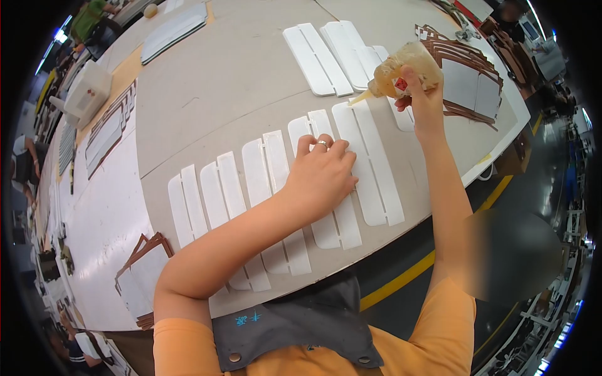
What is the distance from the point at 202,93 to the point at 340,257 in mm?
398

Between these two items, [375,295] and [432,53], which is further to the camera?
[375,295]

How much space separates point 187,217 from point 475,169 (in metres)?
0.58

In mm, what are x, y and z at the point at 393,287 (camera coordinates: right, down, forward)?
(545, 577, 1010)

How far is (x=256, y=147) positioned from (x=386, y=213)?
0.23 metres

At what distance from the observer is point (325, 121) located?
303 mm

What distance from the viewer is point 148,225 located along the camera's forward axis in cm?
28.4

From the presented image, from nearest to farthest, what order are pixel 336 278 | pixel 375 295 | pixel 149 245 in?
pixel 149 245, pixel 336 278, pixel 375 295

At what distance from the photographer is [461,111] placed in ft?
1.01

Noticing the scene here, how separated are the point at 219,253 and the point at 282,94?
0.28 meters

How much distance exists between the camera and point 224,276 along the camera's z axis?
19.8cm

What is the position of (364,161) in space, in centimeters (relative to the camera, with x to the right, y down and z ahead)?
(9.6, -5.4, 29.7)

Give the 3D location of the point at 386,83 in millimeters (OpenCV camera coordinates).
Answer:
(111, -152, 214)

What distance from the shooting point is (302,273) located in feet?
0.91

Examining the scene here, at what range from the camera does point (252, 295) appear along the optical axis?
0.27m

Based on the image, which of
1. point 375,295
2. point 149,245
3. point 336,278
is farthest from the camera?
point 375,295

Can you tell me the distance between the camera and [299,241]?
28.3 centimetres

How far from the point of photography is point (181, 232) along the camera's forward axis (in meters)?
0.28

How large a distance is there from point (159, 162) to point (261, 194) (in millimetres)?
225

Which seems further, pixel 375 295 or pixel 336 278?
pixel 375 295

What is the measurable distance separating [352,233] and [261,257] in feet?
0.47

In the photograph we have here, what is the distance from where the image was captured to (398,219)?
0.940ft

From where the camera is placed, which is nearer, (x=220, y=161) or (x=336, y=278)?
(x=220, y=161)
